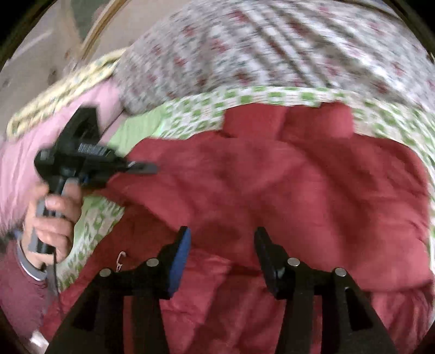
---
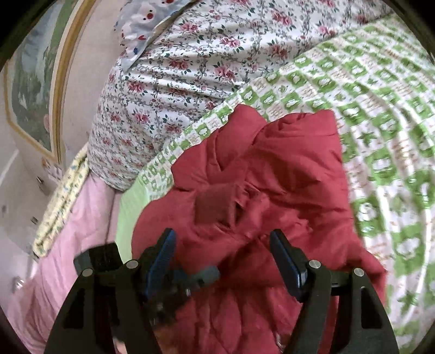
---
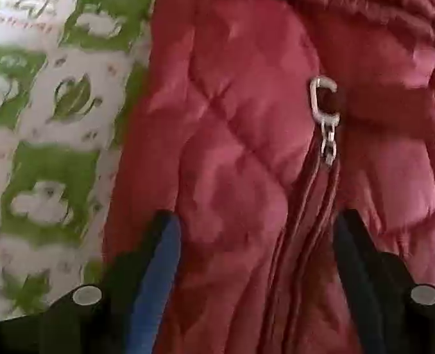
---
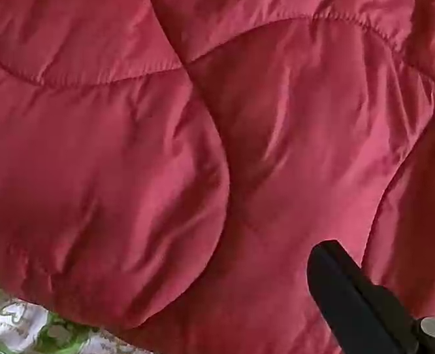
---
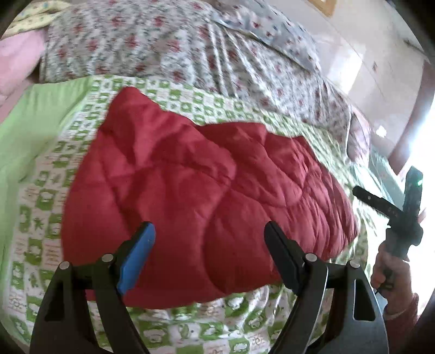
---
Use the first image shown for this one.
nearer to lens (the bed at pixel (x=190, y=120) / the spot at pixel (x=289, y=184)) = The spot at pixel (x=289, y=184).
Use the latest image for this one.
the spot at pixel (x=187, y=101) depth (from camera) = 50.1cm.
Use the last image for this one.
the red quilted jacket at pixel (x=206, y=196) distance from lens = 19.5cm.
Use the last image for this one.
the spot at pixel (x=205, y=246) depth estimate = 16.0cm.
